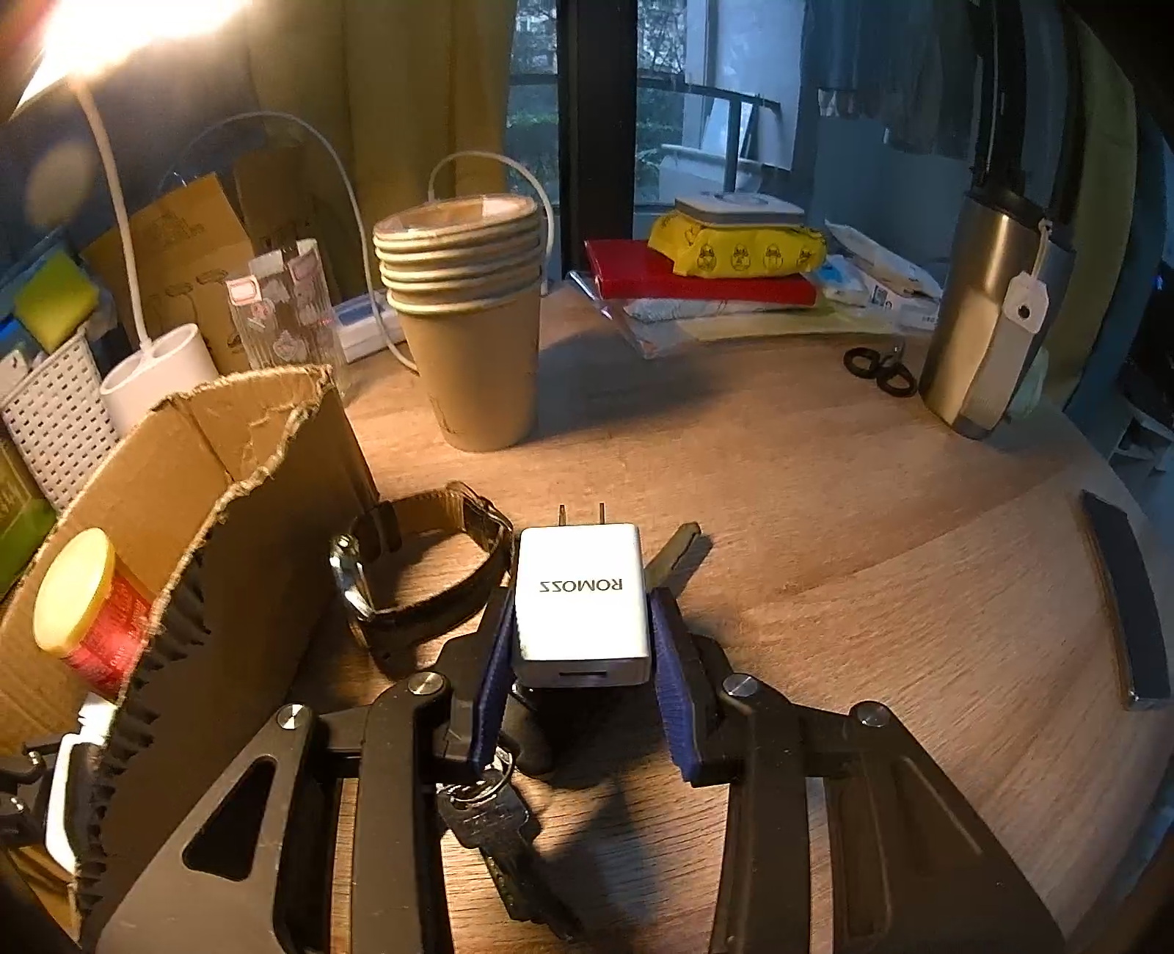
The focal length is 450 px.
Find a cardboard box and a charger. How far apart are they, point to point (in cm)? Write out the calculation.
Cardboard box: pixel (258, 475), depth ~ 10.9 cm
Charger: pixel (580, 601), depth ~ 11.0 cm
Offset across the image ~ 10.0 cm
Depth offset = 11.0 - 10.9 = 0.1 cm
Total distance = sqrt(offset across the image**2 + depth offset**2) = sqrt(10.0**2 + 0.1**2) = 10.0 cm
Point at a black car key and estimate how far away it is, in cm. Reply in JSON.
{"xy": [495, 823], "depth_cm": 9.9}
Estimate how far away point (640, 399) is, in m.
0.249
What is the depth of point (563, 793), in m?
0.111
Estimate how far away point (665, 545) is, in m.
0.168
